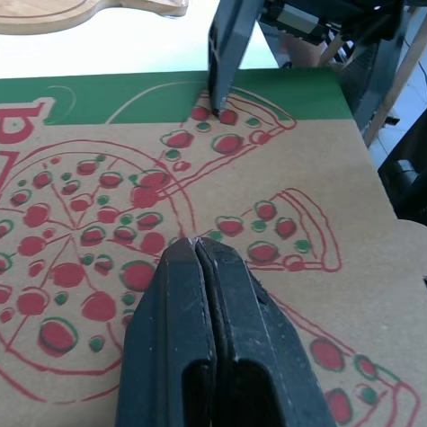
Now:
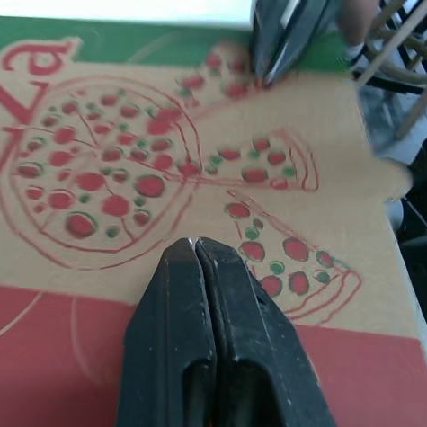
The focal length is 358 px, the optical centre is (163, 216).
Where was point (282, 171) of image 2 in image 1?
[295, 245]
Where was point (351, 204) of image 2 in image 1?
[384, 284]
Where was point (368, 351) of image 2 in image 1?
out of view
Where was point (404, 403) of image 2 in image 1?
out of view
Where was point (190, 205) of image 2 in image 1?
hidden
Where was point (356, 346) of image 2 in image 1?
out of view
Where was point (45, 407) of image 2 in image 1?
out of view
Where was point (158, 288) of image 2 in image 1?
on the gripper
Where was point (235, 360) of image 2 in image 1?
on the gripper
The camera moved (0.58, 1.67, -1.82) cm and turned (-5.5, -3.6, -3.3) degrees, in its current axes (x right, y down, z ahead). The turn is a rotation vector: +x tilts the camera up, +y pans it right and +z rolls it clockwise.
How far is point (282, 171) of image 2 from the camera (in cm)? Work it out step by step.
Match in image 1: (295, 245)
Lens distortion: small
Corrected for the turn = (295, 245) rotated by (5.5, 3.6, 3.3) degrees = (320, 219)
Shift in y = 219 - 171 = 48 px
Pixels from centre = 219 - 216 = 3 px
Depth = (focal length * move down - pixels from centre * move ahead) / shift = (358 * 1.67 - 3 * (-1.82)) / 48 = (597.86 - (-5.46)) / 48 = 603.32 / 48 = 12.6 cm
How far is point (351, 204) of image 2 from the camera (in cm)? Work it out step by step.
Match in image 1: (384, 284)
Lens distortion: small
Corrected for the turn = (384, 284) rotated by (5.5, 3.6, 3.3) degrees = (409, 265)
Shift in y = 265 - 204 = 61 px
Pixels from centre = 265 - 216 = 49 px
Depth = (focal length * move down - pixels from centre * move ahead) / shift = (358 * 1.67 - 49 * (-1.82)) / 61 = (597.86 - (-89.18)) / 61 = 687.04 / 61 = 11.3 cm
